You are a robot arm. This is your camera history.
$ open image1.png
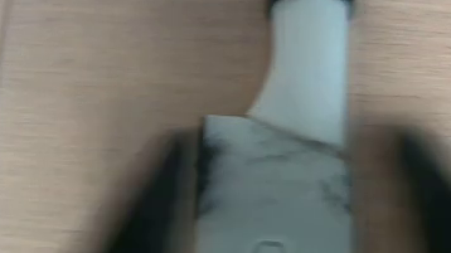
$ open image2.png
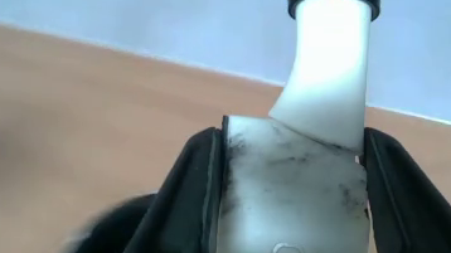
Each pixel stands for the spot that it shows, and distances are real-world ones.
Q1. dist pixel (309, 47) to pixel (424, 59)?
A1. It comes to 56.0 cm.

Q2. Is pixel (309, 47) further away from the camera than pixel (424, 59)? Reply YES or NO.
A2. NO.

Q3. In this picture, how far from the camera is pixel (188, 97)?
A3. I'd say 81.5 cm.

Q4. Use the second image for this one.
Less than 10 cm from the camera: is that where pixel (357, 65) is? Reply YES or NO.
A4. NO.

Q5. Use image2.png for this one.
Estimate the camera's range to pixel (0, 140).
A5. Roughly 78.9 cm from the viewpoint.

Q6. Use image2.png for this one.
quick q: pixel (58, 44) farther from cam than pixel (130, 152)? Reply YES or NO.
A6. YES.

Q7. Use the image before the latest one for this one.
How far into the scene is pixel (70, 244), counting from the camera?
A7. Looks like 13.7 cm.

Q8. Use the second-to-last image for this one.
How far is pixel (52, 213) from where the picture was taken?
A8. It's 14.1 cm away.

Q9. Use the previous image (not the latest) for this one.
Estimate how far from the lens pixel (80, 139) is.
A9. About 14.7 cm from the camera.

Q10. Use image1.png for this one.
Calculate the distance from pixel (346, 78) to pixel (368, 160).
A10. Straight line: 3.0 cm.

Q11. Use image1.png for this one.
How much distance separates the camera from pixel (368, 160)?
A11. The depth is 13.3 cm.

